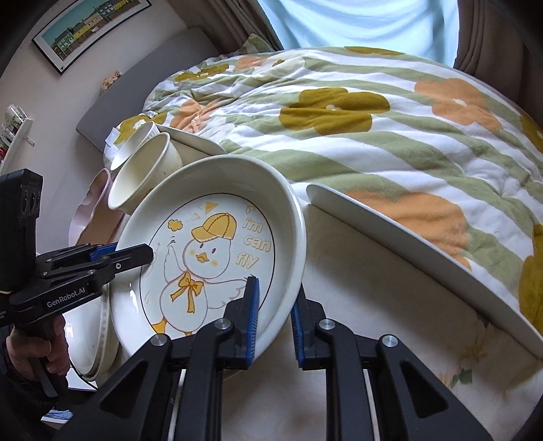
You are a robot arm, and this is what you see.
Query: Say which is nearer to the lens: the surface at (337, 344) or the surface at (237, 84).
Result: surface at (337, 344)
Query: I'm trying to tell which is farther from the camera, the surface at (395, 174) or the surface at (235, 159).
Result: surface at (395, 174)
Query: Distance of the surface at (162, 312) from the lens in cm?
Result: 13.9
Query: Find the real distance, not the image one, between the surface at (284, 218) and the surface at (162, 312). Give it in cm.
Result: 11.9
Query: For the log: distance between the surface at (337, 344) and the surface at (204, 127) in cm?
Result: 80.3
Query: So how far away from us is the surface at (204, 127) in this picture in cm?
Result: 68.2
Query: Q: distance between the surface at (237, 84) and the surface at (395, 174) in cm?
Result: 71.7
